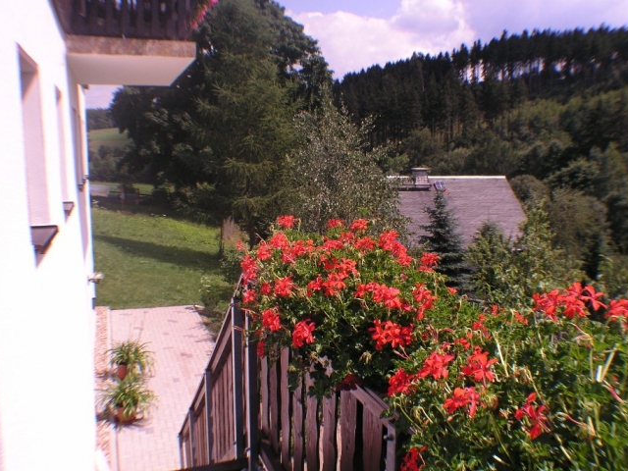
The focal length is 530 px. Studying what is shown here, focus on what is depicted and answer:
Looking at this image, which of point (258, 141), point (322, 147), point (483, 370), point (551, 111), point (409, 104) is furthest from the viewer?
point (409, 104)

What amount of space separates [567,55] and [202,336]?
74.1ft

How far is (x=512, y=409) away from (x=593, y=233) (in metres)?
14.3

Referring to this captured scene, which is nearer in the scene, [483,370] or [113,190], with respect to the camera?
[483,370]

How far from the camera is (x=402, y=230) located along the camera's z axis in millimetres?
9566

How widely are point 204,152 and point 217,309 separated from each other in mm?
6919

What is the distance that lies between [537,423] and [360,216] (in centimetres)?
766

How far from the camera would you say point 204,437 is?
4421mm

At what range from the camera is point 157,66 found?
441 centimetres

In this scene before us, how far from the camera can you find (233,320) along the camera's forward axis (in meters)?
2.99

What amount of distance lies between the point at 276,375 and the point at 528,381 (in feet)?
5.22

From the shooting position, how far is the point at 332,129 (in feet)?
33.9

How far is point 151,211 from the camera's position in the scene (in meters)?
24.2

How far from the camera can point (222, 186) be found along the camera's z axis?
17.4 meters

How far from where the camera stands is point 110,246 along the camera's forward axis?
58.4ft

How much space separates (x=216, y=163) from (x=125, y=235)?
5481mm

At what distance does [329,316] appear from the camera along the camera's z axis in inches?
69.0

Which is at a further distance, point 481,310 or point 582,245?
point 582,245

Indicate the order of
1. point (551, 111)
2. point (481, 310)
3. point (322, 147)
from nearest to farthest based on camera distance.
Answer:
point (481, 310)
point (322, 147)
point (551, 111)

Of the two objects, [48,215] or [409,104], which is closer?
[48,215]

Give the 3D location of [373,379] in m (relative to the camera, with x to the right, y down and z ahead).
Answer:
(0.18, 0.44, 1.62)

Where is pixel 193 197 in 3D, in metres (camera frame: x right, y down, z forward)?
(-4.18, -1.31, 18.30)

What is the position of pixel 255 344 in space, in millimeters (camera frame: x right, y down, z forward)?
(-305, 572, 2752)
